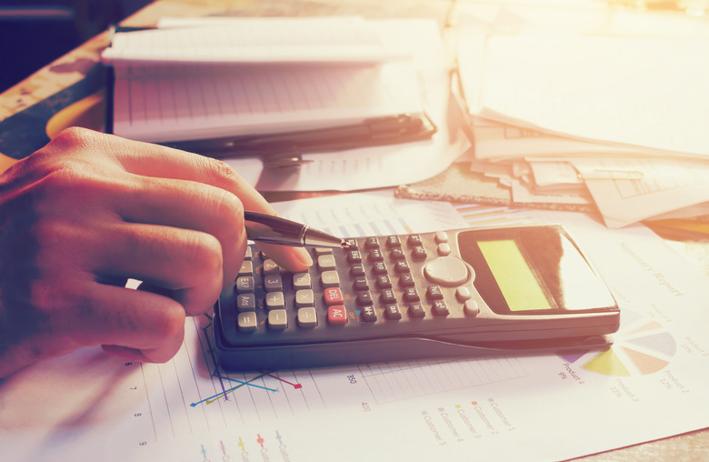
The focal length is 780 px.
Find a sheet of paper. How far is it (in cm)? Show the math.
Location: (257, 98)
Edge pixels: (115, 106), (418, 90)
Size in pixels = sqrt((418 - 115)^2 + (106 - 90)^2) = 303 px
True size: about 16.4 cm
Depth = focal length * true size / size in pixels = 780 * 16.4 / 303 = 42.2 cm
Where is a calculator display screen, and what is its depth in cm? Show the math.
Location: (533, 272)
Edge pixels: (460, 248), (614, 301)
Size in pixels = sqrt((614 - 460)^2 + (301 - 248)^2) = 163 px
True size: about 6.7 cm
Depth = focal length * true size / size in pixels = 780 * 6.7 / 163 = 32.1 cm
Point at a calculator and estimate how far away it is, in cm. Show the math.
Location: (415, 299)
Edge pixels: (216, 316), (604, 286)
Size in pixels = sqrt((604 - 216)^2 + (316 - 286)^2) = 389 px
True size: about 15.2 cm
Depth = focal length * true size / size in pixels = 780 * 15.2 / 389 = 30.5 cm
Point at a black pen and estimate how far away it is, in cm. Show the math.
Location: (287, 232)
Edge pixels: (244, 223), (349, 245)
Size in pixels = sqrt((349 - 244)^2 + (245 - 223)^2) = 107 px
True size: about 4.1 cm
Depth = focal length * true size / size in pixels = 780 * 4.1 / 107 = 29.9 cm
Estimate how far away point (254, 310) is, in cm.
29.5
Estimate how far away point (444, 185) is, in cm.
40.3
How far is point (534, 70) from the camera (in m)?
0.472
